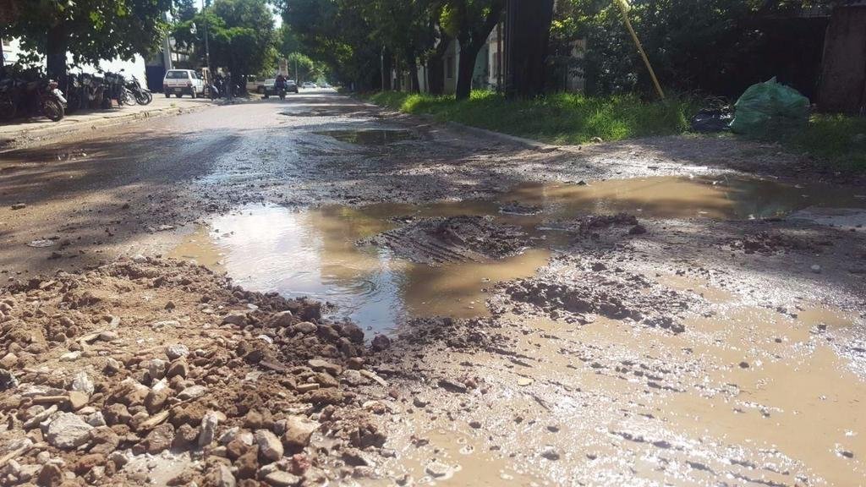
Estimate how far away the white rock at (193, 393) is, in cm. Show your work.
Edge pixels: (177, 397), (206, 388)
Real span ≈ 12.3 cm
Span in the image = √((206 − 177)² + (397 − 388)²) = 30 px
Focal length ≈ 660 px
Depth = focal length × real span ÷ span in the image = 660 × 12.3 ÷ 30 = 270.6 cm
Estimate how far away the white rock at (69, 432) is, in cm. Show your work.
Edge pixels: (46, 430), (93, 430)
Real span ≈ 16.9 cm
Span in the image = 93 − 46 = 47 px
Depth = focal length × real span ÷ span in the image = 660 × 16.9 ÷ 47 = 237.3 cm
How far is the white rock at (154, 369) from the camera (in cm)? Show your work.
Edge pixels: (142, 364), (167, 364)
Real span ≈ 10.5 cm
Span in the image = 167 − 142 = 25 px
Depth = focal length × real span ÷ span in the image = 660 × 10.5 ÷ 25 = 277.2 cm
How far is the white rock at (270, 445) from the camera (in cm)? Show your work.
Edge pixels: (268, 430), (268, 461)
Real span ≈ 10.9 cm
Span in the image = 461 − 430 = 31 px
Depth = focal length × real span ÷ span in the image = 660 × 10.9 ÷ 31 = 232.1 cm
